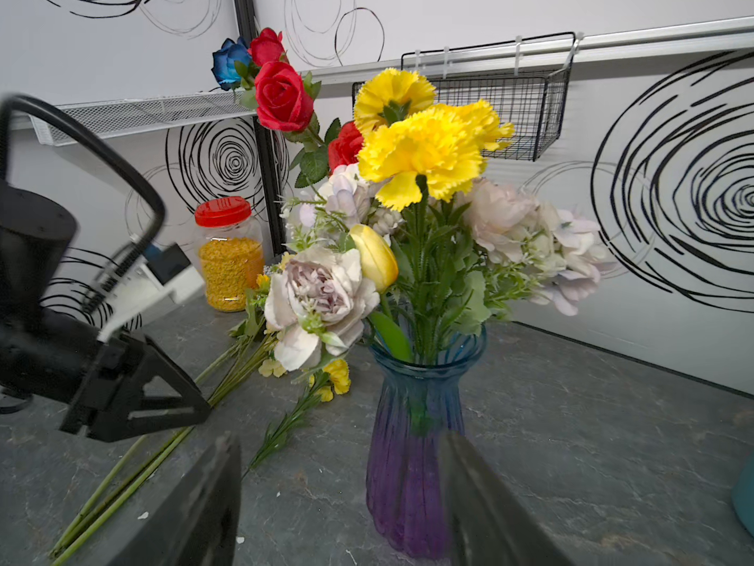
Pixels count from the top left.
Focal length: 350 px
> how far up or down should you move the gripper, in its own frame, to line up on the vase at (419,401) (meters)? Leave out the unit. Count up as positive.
-0.139
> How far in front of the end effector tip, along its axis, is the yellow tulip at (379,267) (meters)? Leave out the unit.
0.142
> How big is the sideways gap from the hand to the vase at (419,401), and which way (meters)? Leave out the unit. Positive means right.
0.061
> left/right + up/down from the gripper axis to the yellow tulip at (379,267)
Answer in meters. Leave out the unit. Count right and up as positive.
(0.025, -0.028)
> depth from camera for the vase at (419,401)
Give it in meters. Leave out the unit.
0.280
